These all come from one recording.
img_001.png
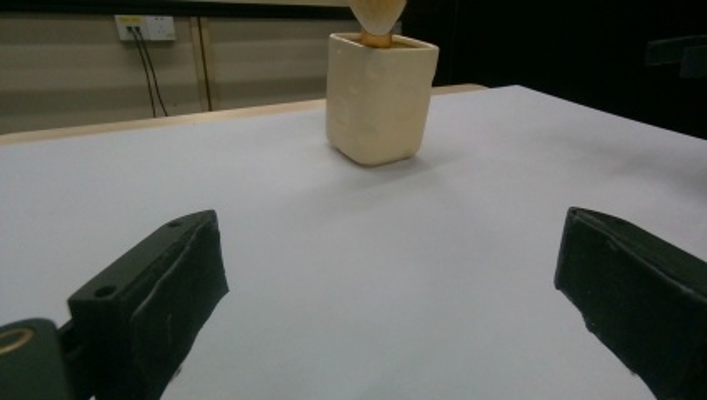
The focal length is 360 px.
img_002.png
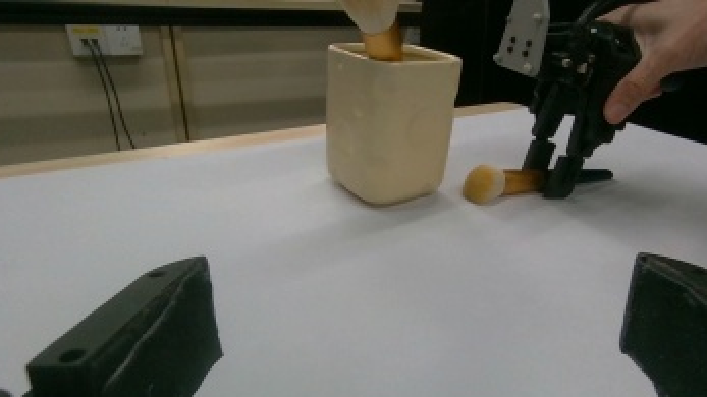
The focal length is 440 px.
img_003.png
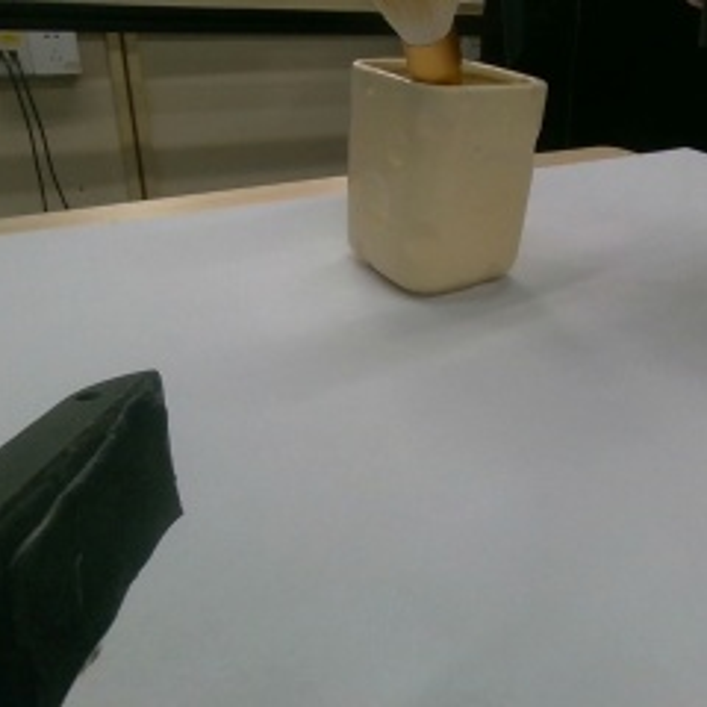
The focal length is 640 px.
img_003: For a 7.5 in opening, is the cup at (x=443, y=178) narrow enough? Yes.
